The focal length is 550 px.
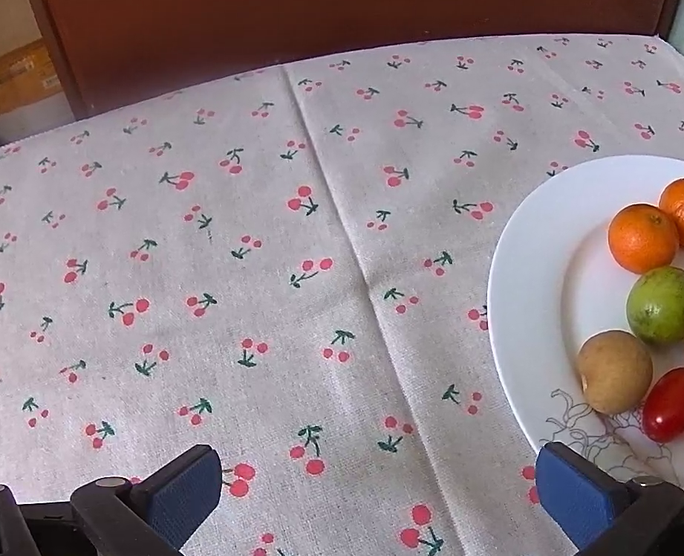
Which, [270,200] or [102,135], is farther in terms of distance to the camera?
[102,135]

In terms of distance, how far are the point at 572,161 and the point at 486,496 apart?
0.583 feet

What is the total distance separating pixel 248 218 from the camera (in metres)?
0.247

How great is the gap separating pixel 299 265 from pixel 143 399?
83 millimetres

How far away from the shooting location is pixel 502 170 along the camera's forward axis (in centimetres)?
25.6

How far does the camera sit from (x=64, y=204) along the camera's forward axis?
0.262 meters

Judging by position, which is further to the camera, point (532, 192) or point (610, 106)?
point (610, 106)

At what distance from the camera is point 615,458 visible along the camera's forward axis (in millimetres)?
161

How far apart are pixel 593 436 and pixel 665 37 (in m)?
0.362

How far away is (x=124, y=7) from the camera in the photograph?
29.0 centimetres

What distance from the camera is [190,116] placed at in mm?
293

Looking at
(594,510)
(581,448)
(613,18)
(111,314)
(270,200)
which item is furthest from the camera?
(613,18)

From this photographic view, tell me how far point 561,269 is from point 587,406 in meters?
0.061

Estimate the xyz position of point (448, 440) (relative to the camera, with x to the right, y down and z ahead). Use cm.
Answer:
(3.6, 5.5, 18.1)

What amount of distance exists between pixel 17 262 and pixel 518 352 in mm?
233

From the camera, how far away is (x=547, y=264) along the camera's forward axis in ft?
0.697

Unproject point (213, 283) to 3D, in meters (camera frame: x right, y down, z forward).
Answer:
(-0.054, 0.002, 0.227)

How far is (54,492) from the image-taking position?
17.5 cm

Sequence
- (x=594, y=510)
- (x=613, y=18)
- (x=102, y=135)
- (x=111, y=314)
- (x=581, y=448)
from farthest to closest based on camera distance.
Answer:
(x=613, y=18) → (x=102, y=135) → (x=111, y=314) → (x=581, y=448) → (x=594, y=510)

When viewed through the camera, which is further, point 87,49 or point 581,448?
point 87,49

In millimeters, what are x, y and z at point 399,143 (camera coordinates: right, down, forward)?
(28, -67, 270)

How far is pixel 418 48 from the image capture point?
0.321 meters

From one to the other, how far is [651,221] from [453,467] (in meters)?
0.127
